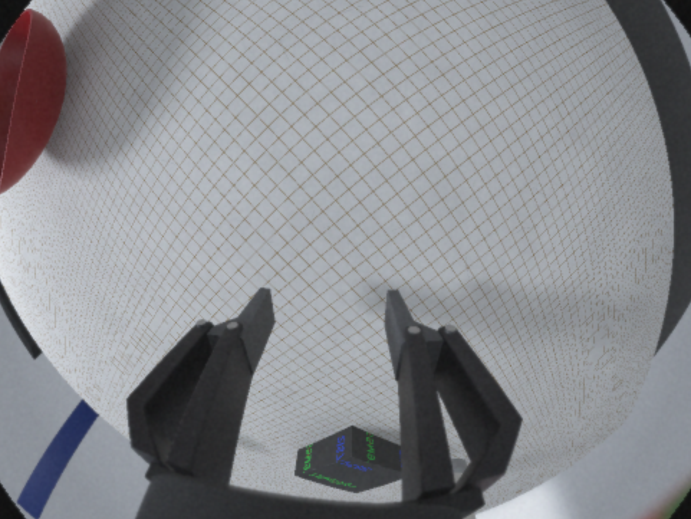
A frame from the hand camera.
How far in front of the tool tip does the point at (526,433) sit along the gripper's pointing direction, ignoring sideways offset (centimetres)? 2.8 cm
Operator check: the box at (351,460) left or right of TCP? Right
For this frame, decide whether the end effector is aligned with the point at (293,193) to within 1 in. No
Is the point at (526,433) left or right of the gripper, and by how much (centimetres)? Right: 28.0 cm
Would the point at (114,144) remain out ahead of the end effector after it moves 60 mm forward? No
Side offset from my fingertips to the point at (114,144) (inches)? Left: 6.5 in
